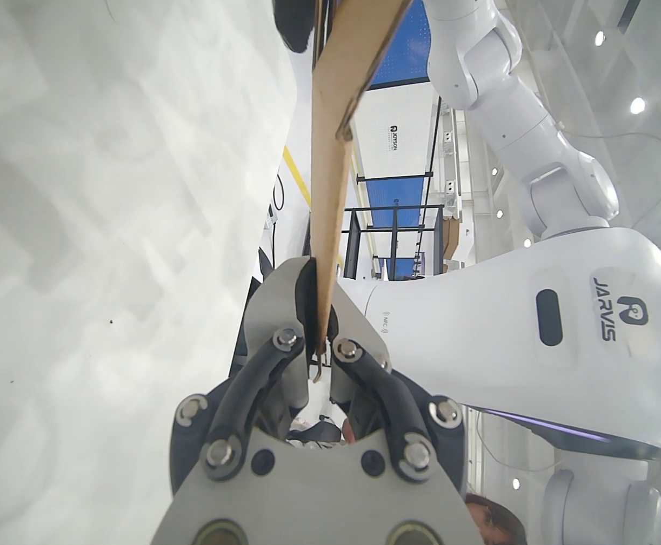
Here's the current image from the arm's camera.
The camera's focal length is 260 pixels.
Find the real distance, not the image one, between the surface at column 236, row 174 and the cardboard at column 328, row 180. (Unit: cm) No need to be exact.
I'd say 33 centimeters.
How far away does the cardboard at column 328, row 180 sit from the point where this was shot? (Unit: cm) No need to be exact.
Depth: 8 centimeters.
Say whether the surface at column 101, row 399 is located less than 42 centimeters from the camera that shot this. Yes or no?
yes
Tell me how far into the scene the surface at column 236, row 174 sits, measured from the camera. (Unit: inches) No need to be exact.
It's roughly 14 inches from the lens.
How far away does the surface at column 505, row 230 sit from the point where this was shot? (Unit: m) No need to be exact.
Maybe 4.36 meters.
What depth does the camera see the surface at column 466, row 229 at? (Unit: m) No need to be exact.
The depth is 1.91 meters.
